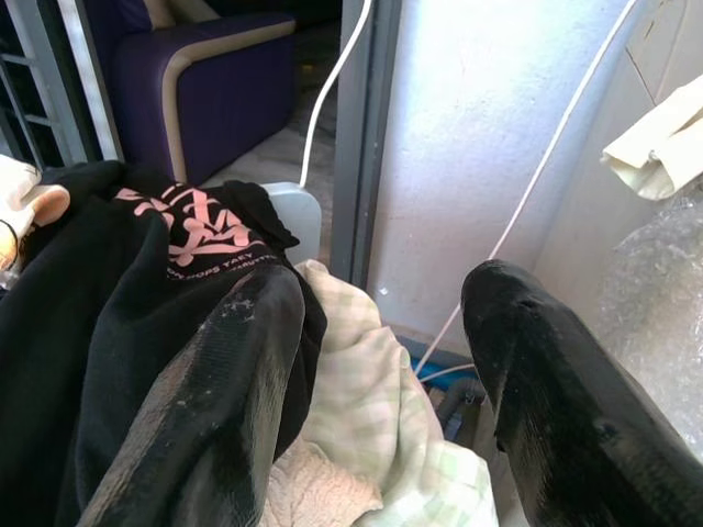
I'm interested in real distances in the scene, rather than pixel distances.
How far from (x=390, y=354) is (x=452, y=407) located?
0.641 meters

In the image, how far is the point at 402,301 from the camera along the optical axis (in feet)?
3.135

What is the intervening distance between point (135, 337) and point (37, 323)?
0.037m

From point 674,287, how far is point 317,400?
219mm

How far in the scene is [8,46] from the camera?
0.921 m

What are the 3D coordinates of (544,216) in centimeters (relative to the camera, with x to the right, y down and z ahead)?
(33.8, -8.0, 79.4)

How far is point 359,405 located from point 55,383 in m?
0.172

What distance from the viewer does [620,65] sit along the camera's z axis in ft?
1.977

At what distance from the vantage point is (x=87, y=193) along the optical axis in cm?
27.0

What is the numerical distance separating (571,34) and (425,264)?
45.7cm

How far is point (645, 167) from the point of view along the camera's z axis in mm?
235

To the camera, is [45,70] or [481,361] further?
[45,70]

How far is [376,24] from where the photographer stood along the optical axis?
0.652 metres

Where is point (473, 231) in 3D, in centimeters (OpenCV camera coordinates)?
(22.3, -5.8, 84.0)

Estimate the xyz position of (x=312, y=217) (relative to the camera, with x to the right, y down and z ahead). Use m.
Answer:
(-0.048, -0.047, 0.482)

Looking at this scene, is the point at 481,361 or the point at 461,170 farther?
the point at 461,170

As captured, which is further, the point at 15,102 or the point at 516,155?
the point at 15,102

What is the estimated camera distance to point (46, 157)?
1.050 m

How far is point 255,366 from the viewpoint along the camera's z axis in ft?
0.210

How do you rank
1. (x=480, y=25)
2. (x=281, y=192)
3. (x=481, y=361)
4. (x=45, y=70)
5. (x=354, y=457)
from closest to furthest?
1. (x=481, y=361)
2. (x=354, y=457)
3. (x=281, y=192)
4. (x=480, y=25)
5. (x=45, y=70)

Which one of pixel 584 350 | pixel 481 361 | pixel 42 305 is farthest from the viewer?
pixel 42 305

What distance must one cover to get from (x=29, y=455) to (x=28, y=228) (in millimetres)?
103

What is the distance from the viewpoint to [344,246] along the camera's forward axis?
2.926ft
